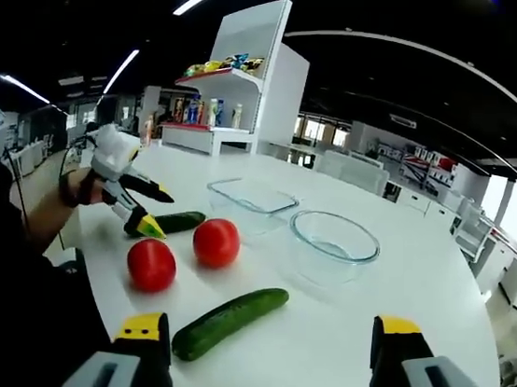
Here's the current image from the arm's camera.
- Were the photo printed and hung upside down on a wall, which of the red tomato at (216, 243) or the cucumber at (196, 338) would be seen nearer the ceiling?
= the cucumber
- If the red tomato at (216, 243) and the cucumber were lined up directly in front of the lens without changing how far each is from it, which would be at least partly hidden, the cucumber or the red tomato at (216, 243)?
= the red tomato
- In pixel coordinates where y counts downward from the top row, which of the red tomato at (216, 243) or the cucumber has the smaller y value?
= the red tomato
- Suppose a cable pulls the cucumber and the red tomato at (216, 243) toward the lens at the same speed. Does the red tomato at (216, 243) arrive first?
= no
